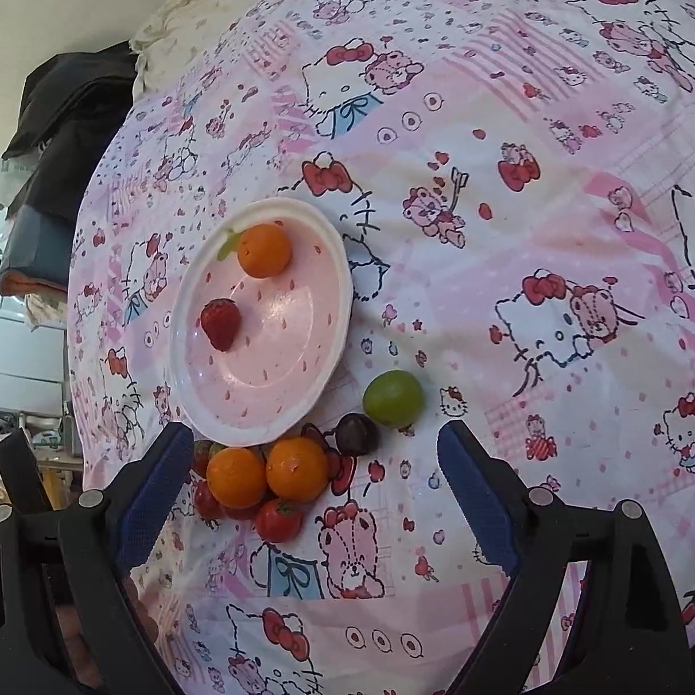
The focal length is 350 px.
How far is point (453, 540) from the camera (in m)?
0.142
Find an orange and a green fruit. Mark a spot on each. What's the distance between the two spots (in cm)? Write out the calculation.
Orange: pixel (295, 468), depth ≈ 20.4 cm
Green fruit: pixel (394, 400), depth ≈ 18.3 cm
Difference in the image plane ≈ 7.1 cm
Depth difference = 20.4 - 18.3 = 2.1 cm
Total distance = √(difference in the image plane² + depth difference²) = √(7.1² + 2.1²) = 7.4 cm
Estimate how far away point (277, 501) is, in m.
0.203
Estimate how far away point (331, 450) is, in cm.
22.5
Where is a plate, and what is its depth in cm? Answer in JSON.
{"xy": [244, 395], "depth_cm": 28.3}
